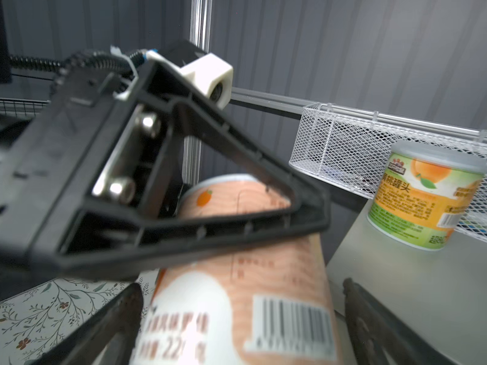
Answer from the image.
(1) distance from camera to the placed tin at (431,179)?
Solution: 18.3 cm
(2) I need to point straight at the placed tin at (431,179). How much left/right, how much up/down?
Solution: Right: 16.9 cm / up: 0.4 cm
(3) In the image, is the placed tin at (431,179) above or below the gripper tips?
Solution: Above
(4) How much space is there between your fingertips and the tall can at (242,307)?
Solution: 4.4 cm
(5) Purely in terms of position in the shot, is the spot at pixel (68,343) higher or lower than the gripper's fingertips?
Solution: Lower
